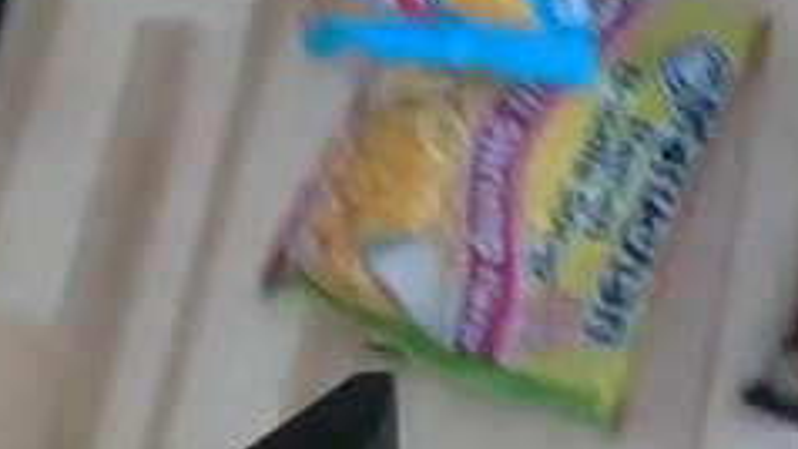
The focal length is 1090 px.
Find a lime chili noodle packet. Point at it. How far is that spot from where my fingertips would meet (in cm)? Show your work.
Where the fingertips would meet: at (615, 424), depth ≈ 10.9 cm
Lime chili noodle packet: at (497, 192), depth ≈ 31.3 cm
Ahead = object depth - fingertip depth = 31.3 - 10.9 = 20.4 cm
Right of the fingertips ≈ -1.4 cm
Down from the fingertips ≈ -3.2 cm
Distance = √(ahead² + right² + down²) = √(20.4² + (-1.4)² + (-3.2)²) = 20.7 cm
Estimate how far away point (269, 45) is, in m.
0.376
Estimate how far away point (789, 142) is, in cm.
34.0
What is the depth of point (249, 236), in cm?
36.2
